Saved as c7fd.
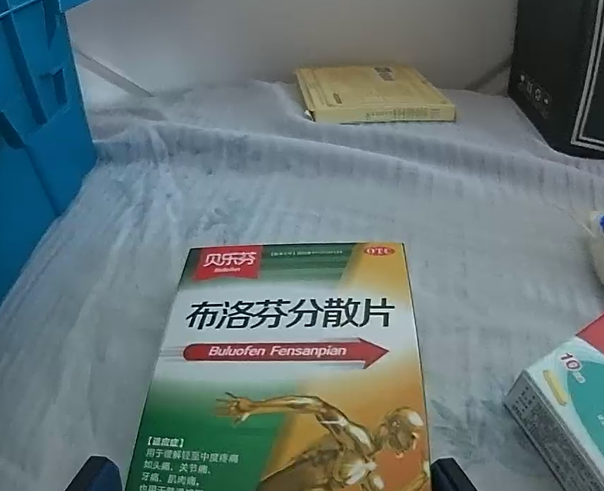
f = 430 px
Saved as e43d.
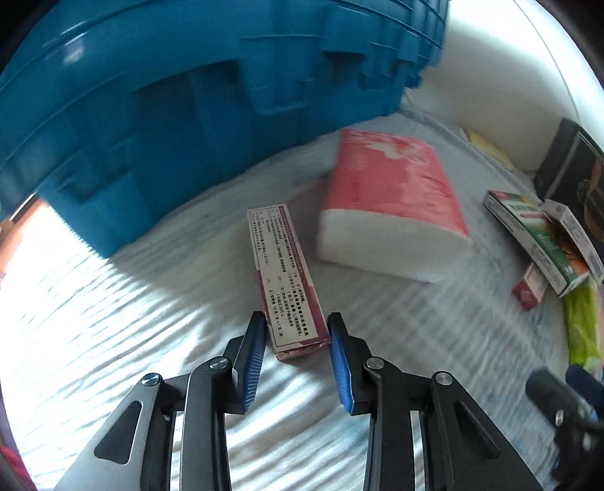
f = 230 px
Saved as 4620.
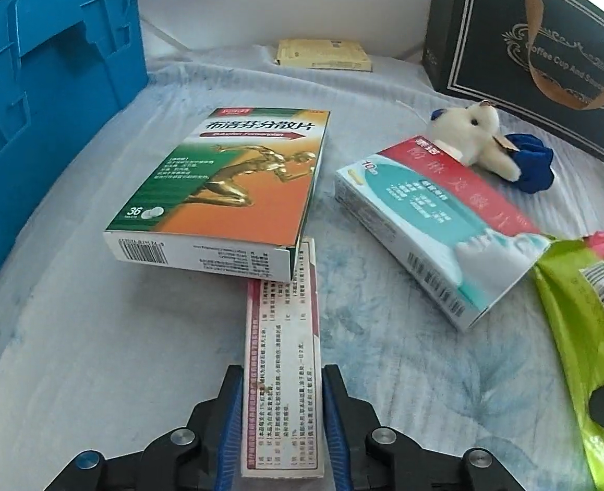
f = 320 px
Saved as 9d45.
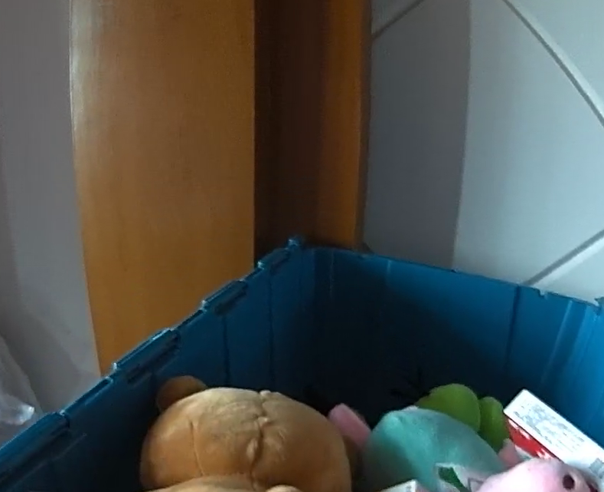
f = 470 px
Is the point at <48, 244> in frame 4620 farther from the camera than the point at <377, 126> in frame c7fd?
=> no
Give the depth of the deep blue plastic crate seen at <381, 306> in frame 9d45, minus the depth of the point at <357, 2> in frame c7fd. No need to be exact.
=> 10 inches
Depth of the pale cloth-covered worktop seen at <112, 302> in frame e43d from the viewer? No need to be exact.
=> approx. 5 inches
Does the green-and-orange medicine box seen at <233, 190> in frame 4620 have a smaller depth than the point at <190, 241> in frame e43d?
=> yes
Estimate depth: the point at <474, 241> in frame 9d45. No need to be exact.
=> approx. 26 inches
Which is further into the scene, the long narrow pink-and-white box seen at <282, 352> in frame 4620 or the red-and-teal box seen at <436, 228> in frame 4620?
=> the red-and-teal box
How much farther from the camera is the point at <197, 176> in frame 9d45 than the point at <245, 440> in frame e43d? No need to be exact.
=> 20 inches
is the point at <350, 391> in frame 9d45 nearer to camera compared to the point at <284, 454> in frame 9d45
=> no
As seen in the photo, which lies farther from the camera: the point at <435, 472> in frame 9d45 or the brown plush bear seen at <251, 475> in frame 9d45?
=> the point at <435, 472> in frame 9d45
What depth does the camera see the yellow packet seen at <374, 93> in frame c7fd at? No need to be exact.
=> approx. 12 inches
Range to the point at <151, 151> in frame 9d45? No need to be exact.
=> approx. 24 inches
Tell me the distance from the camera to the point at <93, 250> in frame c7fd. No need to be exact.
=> approx. 8 inches
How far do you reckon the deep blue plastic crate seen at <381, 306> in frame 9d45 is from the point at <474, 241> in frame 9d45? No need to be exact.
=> approx. 7 inches
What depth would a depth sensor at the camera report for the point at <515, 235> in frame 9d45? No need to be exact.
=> approx. 25 inches
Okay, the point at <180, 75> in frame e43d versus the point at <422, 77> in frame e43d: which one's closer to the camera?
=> the point at <180, 75> in frame e43d
